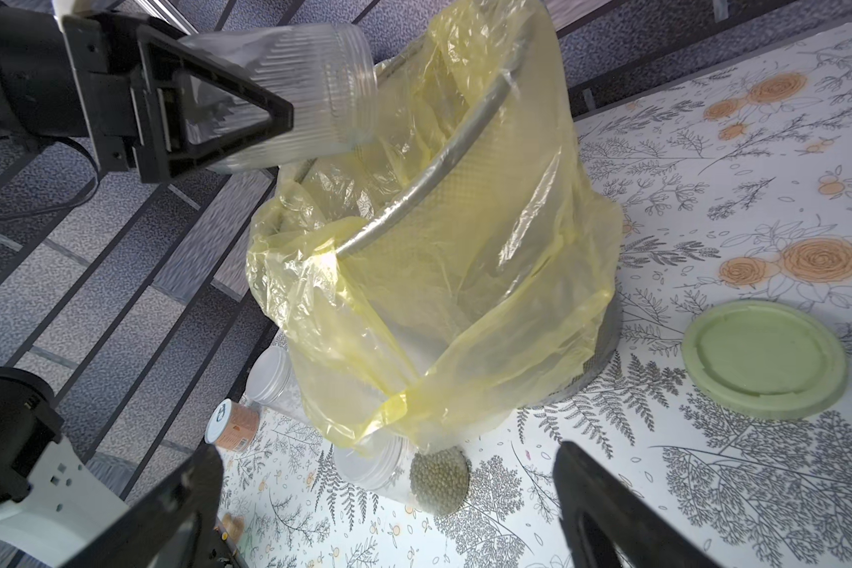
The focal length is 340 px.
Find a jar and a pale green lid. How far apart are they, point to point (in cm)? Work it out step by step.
Jar: pixel (273, 391), depth ≈ 33.7 cm
Pale green lid: pixel (764, 358), depth ≈ 23.9 cm
Difference across the image ≈ 38.5 cm
Depth difference = 33.7 − 23.9 = 9.8 cm
Distance = √(difference across the image² + depth difference²) = √(38.5² + 9.8²) = 39.7 cm
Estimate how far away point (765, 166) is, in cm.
31.3
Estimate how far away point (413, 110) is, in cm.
29.2
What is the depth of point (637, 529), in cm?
6.4
